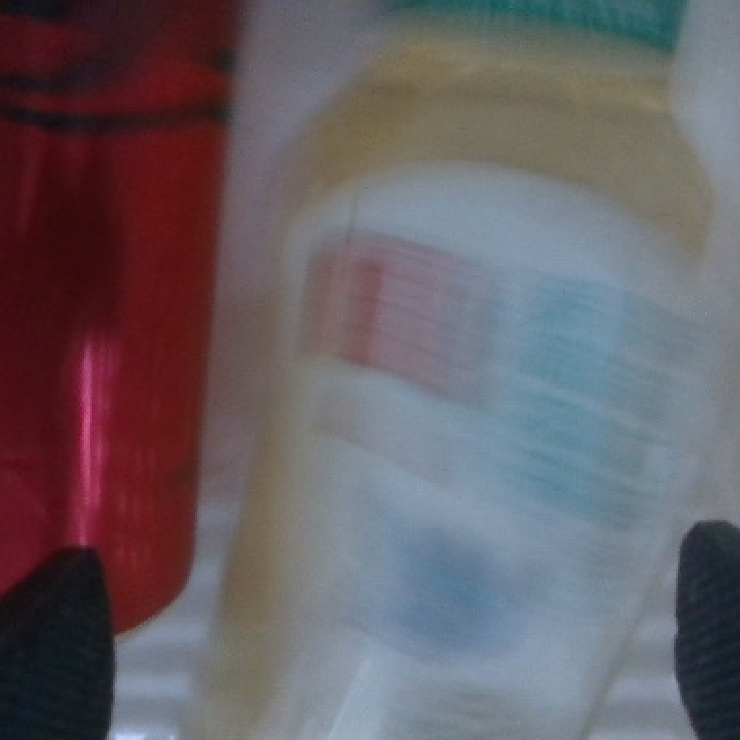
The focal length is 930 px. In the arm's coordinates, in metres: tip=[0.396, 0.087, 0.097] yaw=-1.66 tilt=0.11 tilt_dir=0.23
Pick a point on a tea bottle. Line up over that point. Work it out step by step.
Tea bottle: pixel (473, 410)
Where the gripper would land: (404, 436)
Error right in the image ≈ 0.015 m
Error up in the image ≈ 0.005 m
Image right, in the arm's axes = (cos(yaw), sin(yaw)) = (cos(-1.66), sin(-1.66)) = (-0.089, -0.996)
Image up, in the arm's axes = (-sin(yaw), cos(yaw)) = (0.996, -0.089)
Move = error right * image right + error up * image up = 0.015 * (-0.089, -0.996) + 0.005 * (0.996, -0.089) = (0.004, -0.015) m
Goal = tip + move = (0.396, 0.087) + (0.004, -0.015) = (0.400, 0.072) m
Distance to move = sqrt(0.004^2 + (-0.015)^2) = 0.016 m
Already lined up (within 0.02 m)? 0.016 < 0.02, so yes
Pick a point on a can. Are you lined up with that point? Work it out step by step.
Can: pixel (23, 309)
Where the gripper would land: (404, 436)
Error right in the image ≈ -0.064 m
Error up in the image ≈ 0.031 m
Image right, in the arm's axes = (cos(yaw), sin(yaw)) = (cos(-1.66), sin(-1.66)) = (-0.089, -0.996)
Image up, in the arm's axes = (-sin(yaw), cos(yaw)) = (0.996, -0.089)
Move = error right * image right + error up * image up = -0.064 * (-0.089, -0.996) + 0.031 * (0.996, -0.089) = (0.037, 0.061) m
Goal = tip + move = (0.396, 0.087) + (0.037, 0.061) = (0.433, 0.148) m
Distance to move = sqrt(0.037^2 + 0.061^2) = 0.071 m
Lined up (within 0.02 m)? 0.071 >= 0.02, so no
